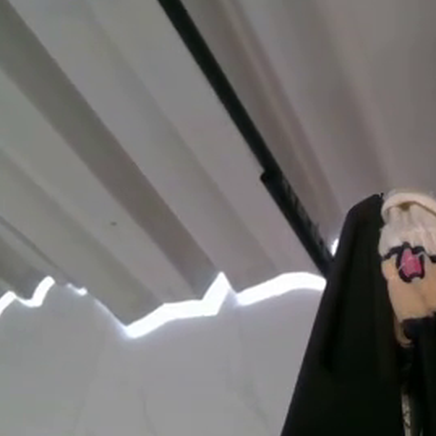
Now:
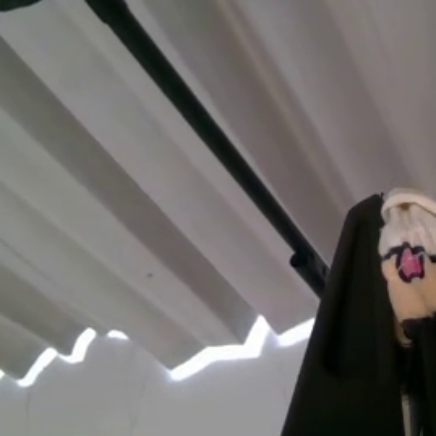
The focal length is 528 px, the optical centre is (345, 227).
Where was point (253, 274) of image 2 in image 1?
[222, 228]
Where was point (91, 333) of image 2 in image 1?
[51, 280]
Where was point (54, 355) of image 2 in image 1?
[13, 298]
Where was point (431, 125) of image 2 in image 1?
[400, 92]
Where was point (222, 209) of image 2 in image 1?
[198, 160]
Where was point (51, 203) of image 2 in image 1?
[29, 140]
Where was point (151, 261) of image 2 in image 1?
[123, 208]
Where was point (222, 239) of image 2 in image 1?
[195, 190]
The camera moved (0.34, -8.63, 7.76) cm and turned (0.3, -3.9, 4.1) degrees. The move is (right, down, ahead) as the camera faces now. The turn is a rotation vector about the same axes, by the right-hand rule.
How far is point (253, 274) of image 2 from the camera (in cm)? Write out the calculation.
Same point in image 1: (222, 228)
Lens distortion: small
With the camera's turn undone = (222, 228) rotated by (-0.3, 3.9, -4.1) degrees = (260, 238)
Disparity in y = 238 - 274 = -36 px
Pixels from centre = 238 - 227 = 11 px
Depth = (focal length × move down - pixels from centre × move ahead) / disparity = (528 × (-8.63) - 11 × 7.76) / (-36) = (-4556.64 - 85.36) / (-36) = -4642 / (-36) = 128.9 cm
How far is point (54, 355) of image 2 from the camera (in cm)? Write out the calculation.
Same point in image 1: (13, 298)
Lens distortion: too large to triangulate
Depth ≈ 176.4 cm
